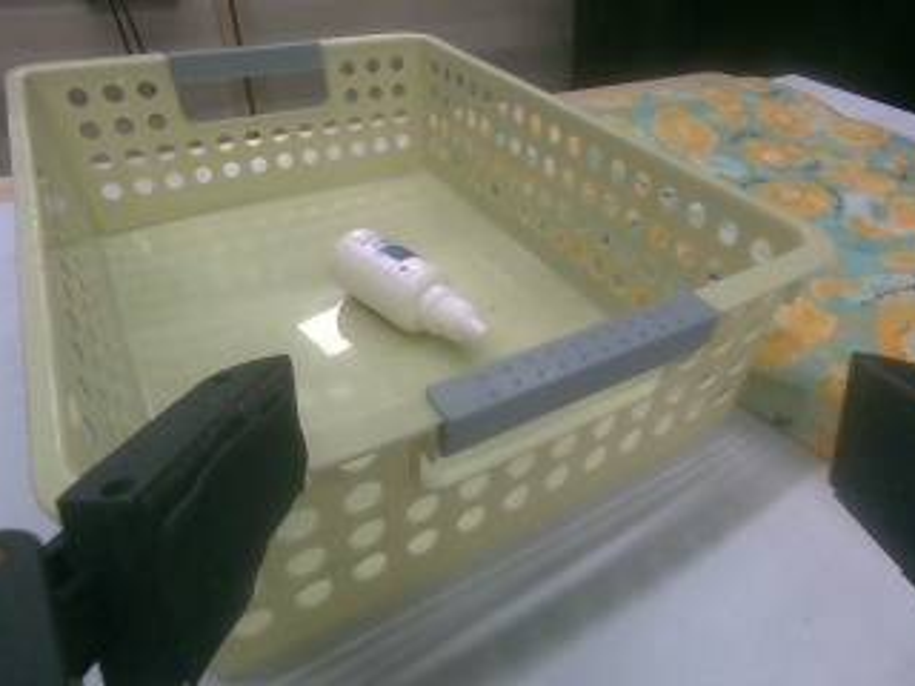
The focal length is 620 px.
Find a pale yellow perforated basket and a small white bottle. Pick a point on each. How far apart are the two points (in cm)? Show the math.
Pale yellow perforated basket: pixel (616, 238), depth ≈ 27.2 cm
Small white bottle: pixel (404, 281), depth ≈ 25.8 cm
Offset in the image plane ≈ 9.3 cm
Depth offset = 27.2 - 25.8 = 1.4 cm
Straight-line distance = sqrt(offset in the image plane^2 + depth offset^2) = sqrt(9.3^2 + 1.4^2) = 9.4 cm
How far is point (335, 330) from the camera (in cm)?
27.6
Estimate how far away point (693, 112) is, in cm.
47.6
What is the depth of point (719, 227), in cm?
22.4
